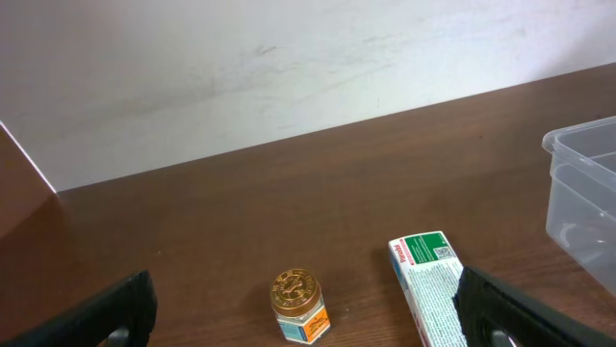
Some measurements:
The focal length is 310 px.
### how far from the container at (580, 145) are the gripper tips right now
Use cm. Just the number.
28.6

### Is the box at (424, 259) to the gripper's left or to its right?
right

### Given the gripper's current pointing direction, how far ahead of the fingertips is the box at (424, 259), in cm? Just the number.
13.7

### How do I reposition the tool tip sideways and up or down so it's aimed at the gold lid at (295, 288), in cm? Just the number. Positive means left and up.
1.0, -11.2

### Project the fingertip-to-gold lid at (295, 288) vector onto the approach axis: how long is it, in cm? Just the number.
10.7

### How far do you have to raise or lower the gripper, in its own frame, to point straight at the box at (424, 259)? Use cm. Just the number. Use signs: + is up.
-11.1

